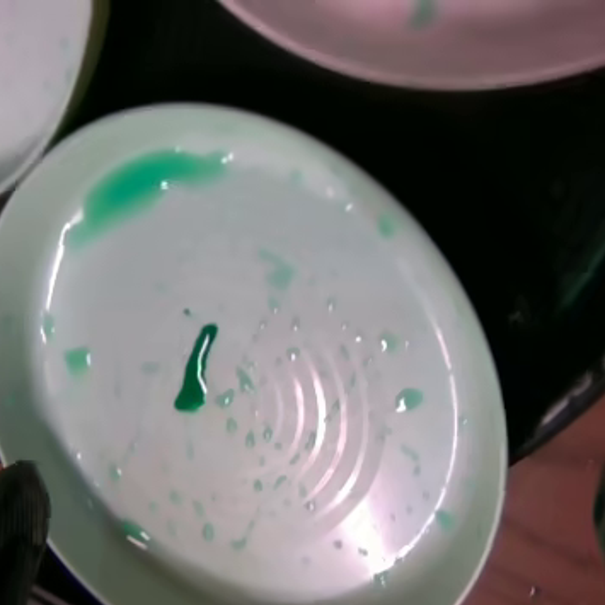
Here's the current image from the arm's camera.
Q1. If the hand keeps moving straight where it points, how far until the fingertips are level with the plate seen at (237, 374) in cm?
A1. 8.5 cm in the pointing direction.

Q2. how much to nudge the hand left or right for the plate seen at (237, 374)
Report lengths in cm.
A2. Roughly 2.4 cm left.

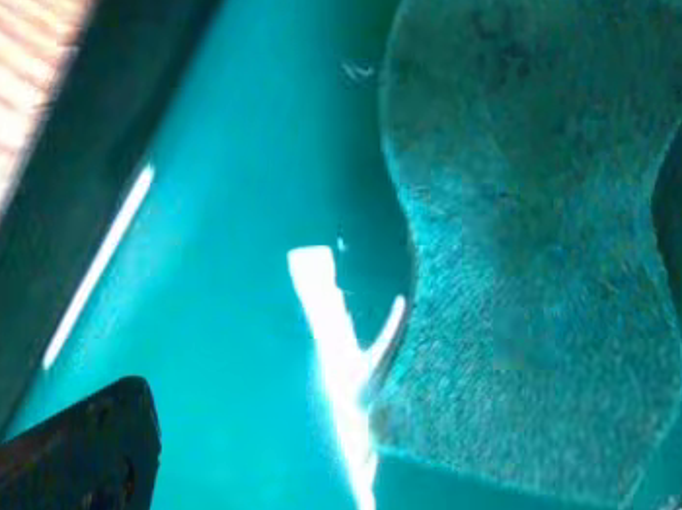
Q3. If the hand keeps moving straight where it points, how far until the fingertips are level with the dark green foam sponge in cm?
A3. 4.7 cm in the pointing direction.

Q4. how much to nudge the hand left or right for the dark green foam sponge
Report lengths in cm.
A4. Roughly 1.5 cm right.

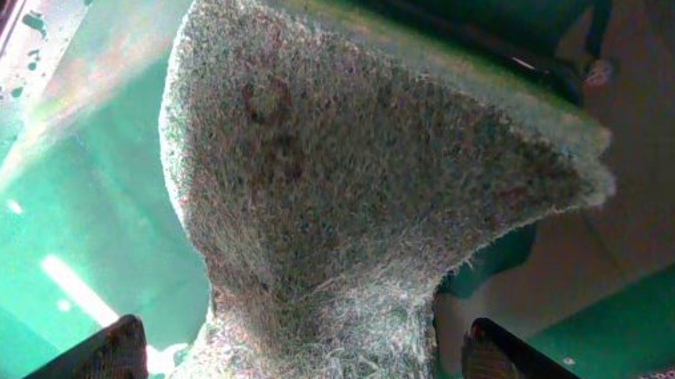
Q5. how much to nudge the hand left or right for the coarse green sponge
Report lengths in cm.
A5. Roughly 0.9 cm right.

